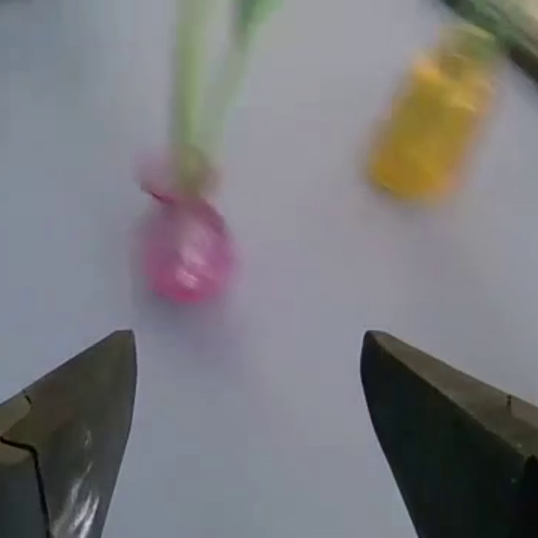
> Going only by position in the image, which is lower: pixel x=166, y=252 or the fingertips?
The fingertips.
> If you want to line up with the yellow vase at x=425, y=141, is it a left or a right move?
right
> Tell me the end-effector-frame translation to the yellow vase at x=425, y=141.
Right 13.9 cm, then up 2.4 cm, then forward 24.6 cm.
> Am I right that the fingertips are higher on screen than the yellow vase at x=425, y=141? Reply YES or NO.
NO.
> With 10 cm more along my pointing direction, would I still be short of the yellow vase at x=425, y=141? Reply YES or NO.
YES.
